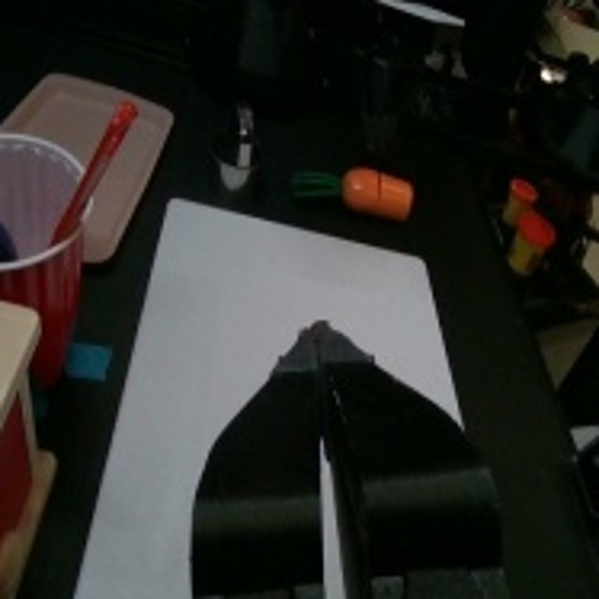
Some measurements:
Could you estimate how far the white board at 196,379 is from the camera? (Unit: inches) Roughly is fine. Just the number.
15
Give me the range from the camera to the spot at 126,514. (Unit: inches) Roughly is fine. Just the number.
12
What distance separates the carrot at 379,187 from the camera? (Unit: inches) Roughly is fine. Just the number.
21
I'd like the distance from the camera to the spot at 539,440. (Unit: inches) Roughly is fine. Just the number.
17
